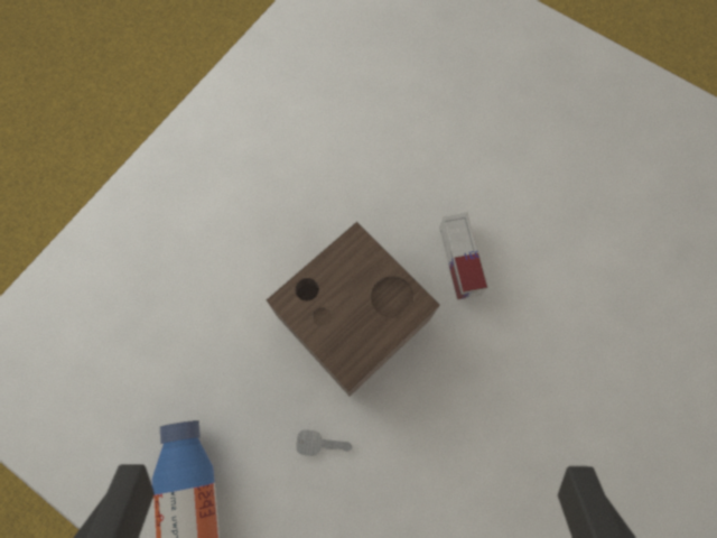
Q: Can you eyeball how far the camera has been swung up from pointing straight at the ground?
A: 17 deg.
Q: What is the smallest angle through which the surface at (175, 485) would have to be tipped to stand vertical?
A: 89 deg.
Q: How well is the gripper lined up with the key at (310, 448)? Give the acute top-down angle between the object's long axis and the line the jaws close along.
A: 5 deg.
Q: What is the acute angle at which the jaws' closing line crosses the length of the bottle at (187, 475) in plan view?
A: 80 deg.
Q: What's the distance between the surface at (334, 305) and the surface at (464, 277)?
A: 12 cm.
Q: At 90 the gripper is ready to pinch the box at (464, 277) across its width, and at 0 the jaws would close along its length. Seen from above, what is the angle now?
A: 79 deg.
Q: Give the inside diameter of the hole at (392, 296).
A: 3 cm.
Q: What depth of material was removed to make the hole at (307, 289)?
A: 2 cm.
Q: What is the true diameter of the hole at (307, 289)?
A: 2 cm.
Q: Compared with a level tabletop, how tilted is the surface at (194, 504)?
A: 33 deg.
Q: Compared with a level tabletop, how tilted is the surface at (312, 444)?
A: 0 deg.
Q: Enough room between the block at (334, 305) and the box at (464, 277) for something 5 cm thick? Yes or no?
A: No.
